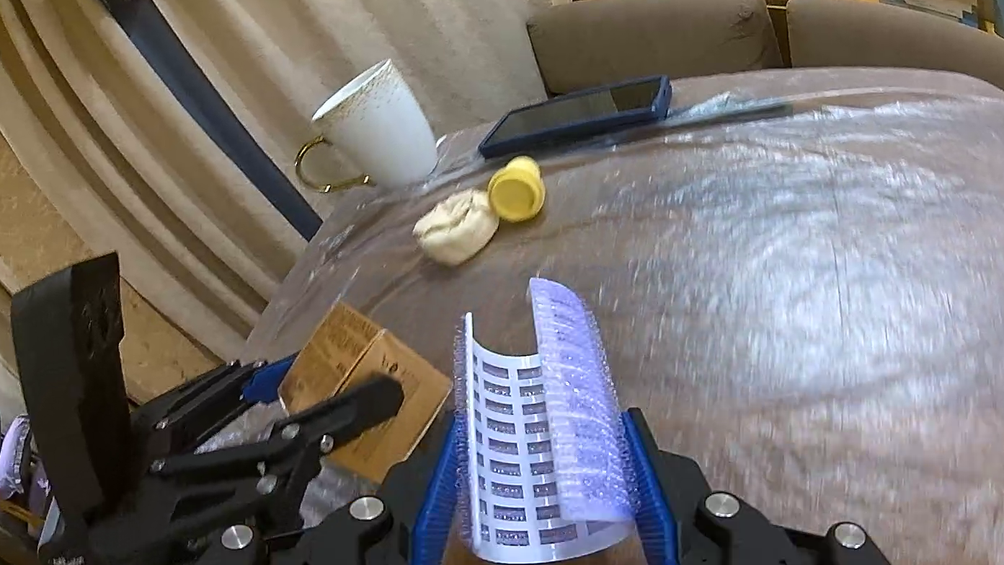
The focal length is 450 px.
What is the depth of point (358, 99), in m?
0.320
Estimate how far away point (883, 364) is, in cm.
13.6
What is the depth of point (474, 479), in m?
0.088
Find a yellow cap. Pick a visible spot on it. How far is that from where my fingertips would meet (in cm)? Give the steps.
Where the fingertips would meet: pixel (548, 441), depth ≈ 12.9 cm
Yellow cap: pixel (515, 191), depth ≈ 27.1 cm
Ahead = object depth - fingertip depth = 27.1 - 12.9 = 14.2 cm
Right of the fingertips ≈ -1.9 cm
Down from the fingertips ≈ -11.6 cm
Straight-line distance = sqrt(ahead^2 + right^2 + down^2) = sqrt(14.2^2 + (-1.9)^2 + (-11.6)^2) = 18.4 cm
